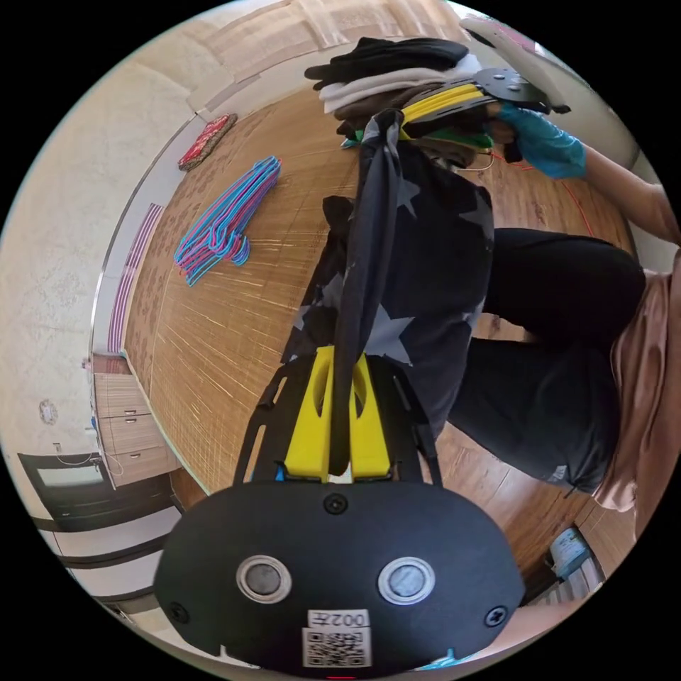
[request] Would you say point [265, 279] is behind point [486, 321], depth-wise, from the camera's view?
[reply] no
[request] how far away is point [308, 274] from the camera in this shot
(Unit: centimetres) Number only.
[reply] 39.4
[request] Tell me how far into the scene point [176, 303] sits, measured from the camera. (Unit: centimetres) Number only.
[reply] 64.9
